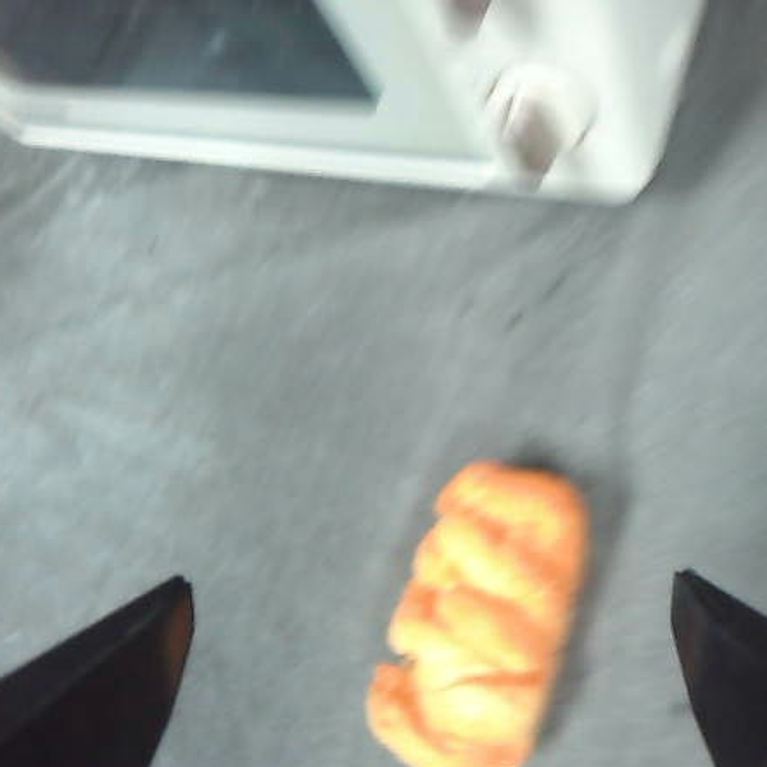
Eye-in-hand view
Query: Which way should the end effector shift to line up with the bread at (482,621), left or right?
A: right B: left
Result: A: right
Query: How far ahead of the fingertips, along the approach axis, is the bread at (482,621)?
A: 70 millimeters B: 46 millimeters C: 31 millimeters D: 105 millimeters
Result: D: 105 millimeters
